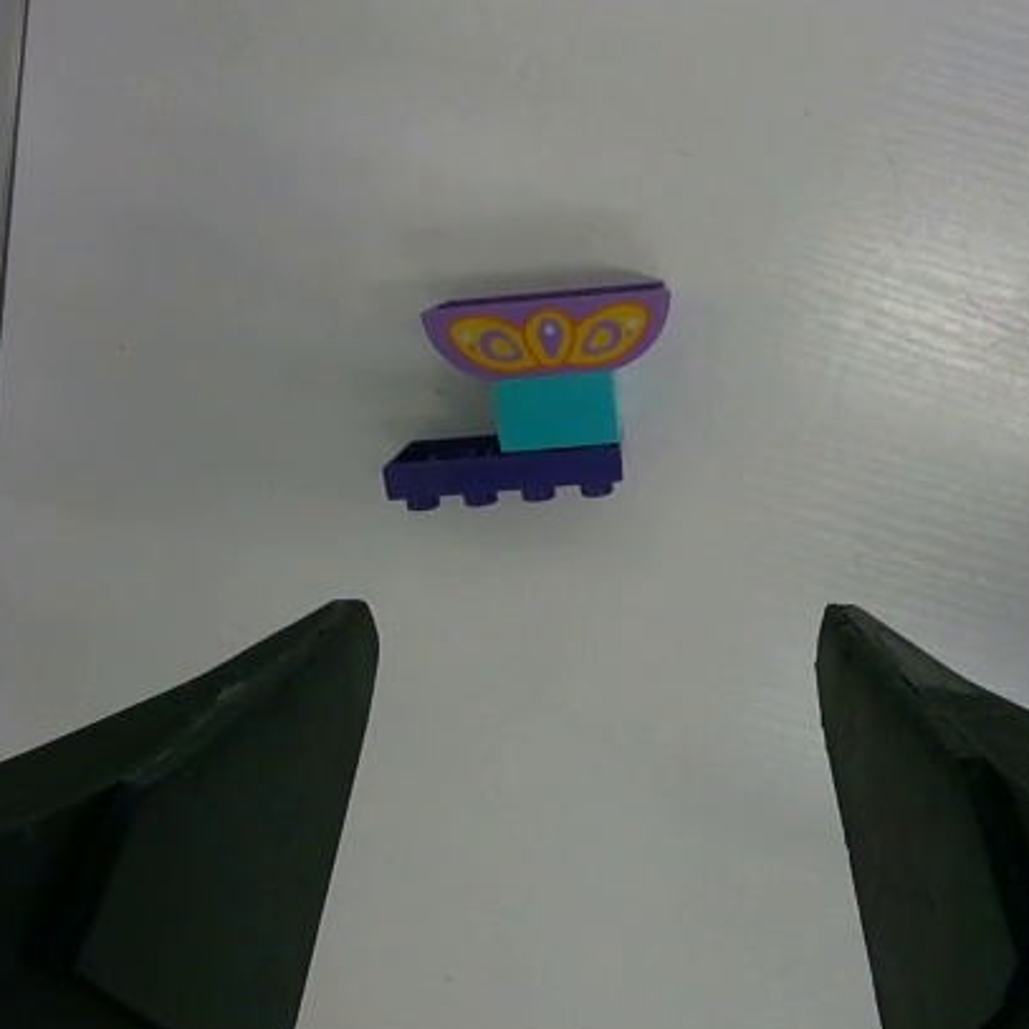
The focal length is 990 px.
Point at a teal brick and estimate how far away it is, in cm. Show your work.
Position in the image: (562, 410)
Edges: (496, 417), (614, 406)
Span in the image = √((614 - 496)² + (417 - 406)²) = 119 px
Real span ≈ 3.1 cm
Depth = focal length × real span / span in the image = 990 × 3.1 / 119 = 25.8 cm
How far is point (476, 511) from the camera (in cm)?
29.7
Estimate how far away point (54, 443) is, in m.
0.29
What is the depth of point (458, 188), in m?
0.27
